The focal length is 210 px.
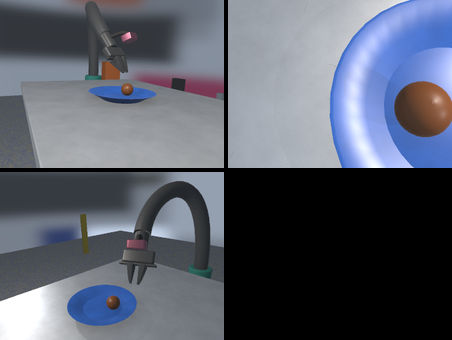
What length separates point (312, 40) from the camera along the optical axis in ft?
0.66

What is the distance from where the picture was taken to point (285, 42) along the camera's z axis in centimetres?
20.1

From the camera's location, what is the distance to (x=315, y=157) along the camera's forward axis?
169 millimetres

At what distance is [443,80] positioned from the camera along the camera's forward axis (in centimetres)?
18.4

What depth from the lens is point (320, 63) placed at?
0.19 m

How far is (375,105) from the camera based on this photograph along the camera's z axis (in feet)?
0.57

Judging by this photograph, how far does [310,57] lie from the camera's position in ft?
0.64

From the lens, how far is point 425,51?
0.19 m

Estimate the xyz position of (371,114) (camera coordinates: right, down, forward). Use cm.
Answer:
(2.5, 2.4, 17.1)

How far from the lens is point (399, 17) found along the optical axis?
0.19 meters

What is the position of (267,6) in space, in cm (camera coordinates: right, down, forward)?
(-7.4, -8.0, 21.4)

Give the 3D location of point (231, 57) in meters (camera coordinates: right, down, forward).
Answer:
(-0.101, -0.024, 0.196)
